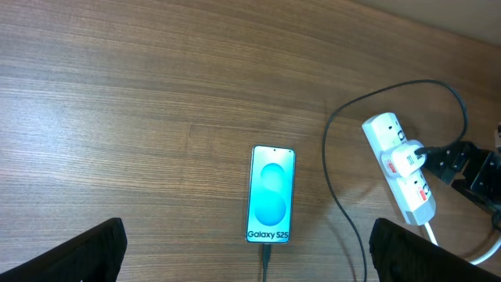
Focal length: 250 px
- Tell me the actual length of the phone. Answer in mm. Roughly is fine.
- 146 mm
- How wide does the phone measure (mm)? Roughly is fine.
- 69 mm
